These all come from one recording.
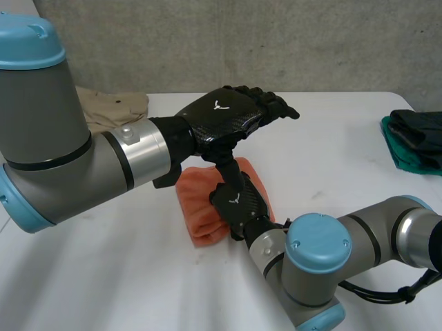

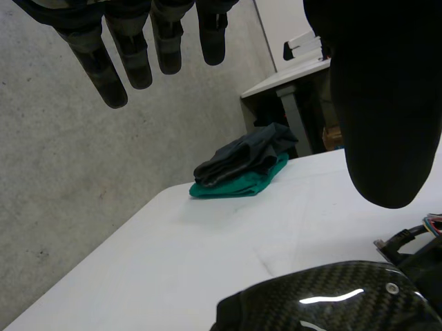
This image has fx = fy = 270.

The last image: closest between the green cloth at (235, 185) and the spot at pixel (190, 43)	green cloth at (235, 185)
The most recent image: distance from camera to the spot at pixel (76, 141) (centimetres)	72.5
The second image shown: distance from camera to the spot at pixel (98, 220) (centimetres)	73.5
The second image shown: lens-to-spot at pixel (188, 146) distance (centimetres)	116.4
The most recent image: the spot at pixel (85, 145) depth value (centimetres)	74.5
